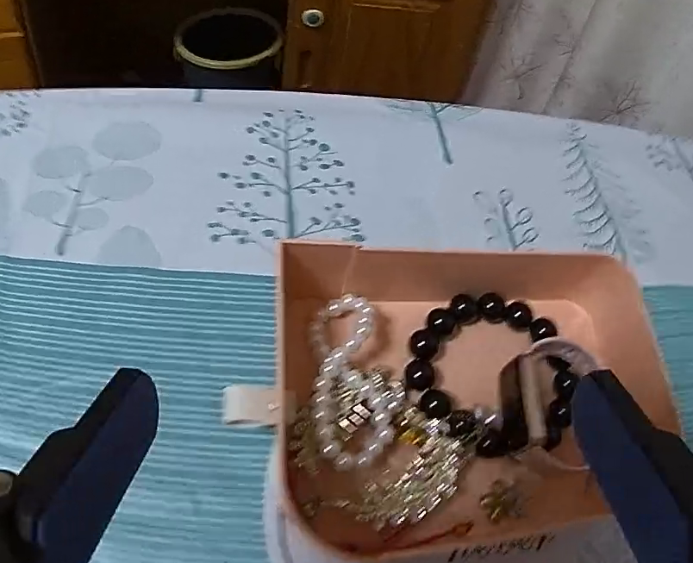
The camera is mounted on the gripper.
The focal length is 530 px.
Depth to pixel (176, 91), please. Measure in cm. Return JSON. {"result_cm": 33.3}
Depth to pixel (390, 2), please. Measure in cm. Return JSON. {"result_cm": 79.7}
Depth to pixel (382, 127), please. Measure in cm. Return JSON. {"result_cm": 33.9}
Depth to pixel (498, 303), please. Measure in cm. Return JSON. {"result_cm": 26.2}
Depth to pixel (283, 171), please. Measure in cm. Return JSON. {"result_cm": 30.8}
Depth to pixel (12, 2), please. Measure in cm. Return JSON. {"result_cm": 70.1}
